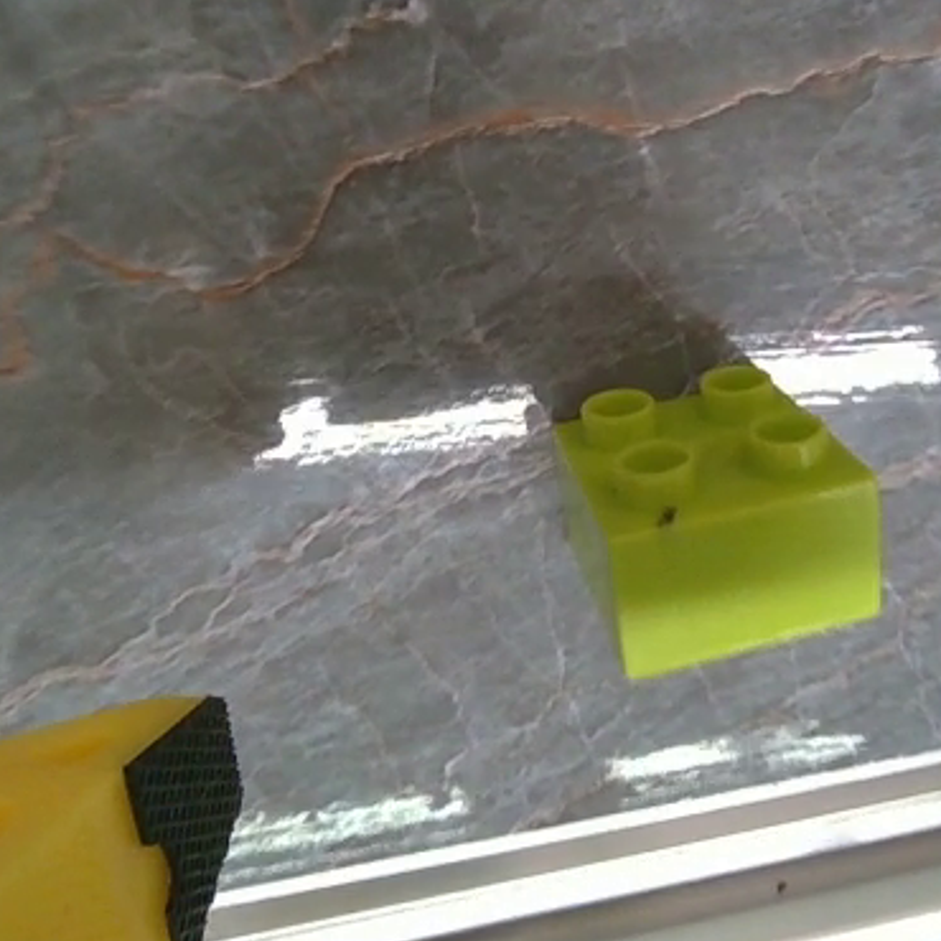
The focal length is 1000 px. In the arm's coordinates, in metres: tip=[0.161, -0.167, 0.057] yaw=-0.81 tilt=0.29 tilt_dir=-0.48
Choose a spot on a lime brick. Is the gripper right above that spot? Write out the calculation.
Lime brick: pixel (723, 515)
Where the gripper would land: (512, 512)
Error right in the picture ≈ 0.017 m
Error up in the picture ≈ 0.012 m
Picture right, in the arm's axes = (cos(yaw), sin(yaw)) = (cos(-0.81), sin(-0.81)) = (0.689, -0.724)
Picture up, in the arm's axes = (-sin(yaw), cos(yaw)) = (0.724, 0.689)
Move = error right × picture right + error up × picture up = 0.017 × (0.689, -0.724) + 0.012 × (0.724, 0.689) = (0.020, -0.004) m
Goal = tip + move = (0.161, -0.167) + (0.020, -0.004) = (0.181, -0.171) m
Length of the move = √(0.020² + (-0.004)²) = 0.02040 m
Lined up (within 0.02 m)? 0.02040 ≥ 0.02, so no
